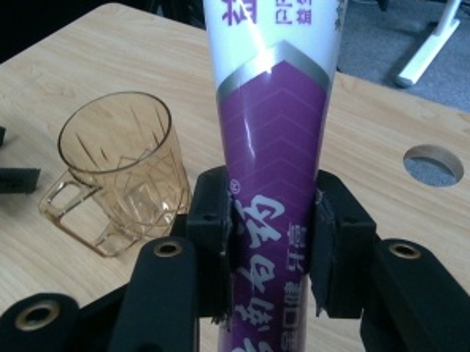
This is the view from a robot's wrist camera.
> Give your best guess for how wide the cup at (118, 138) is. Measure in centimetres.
9.1 cm
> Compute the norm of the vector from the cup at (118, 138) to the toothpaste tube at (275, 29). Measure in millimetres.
235 mm
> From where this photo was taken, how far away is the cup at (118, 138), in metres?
0.284 m
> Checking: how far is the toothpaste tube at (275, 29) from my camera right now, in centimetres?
7.3 cm
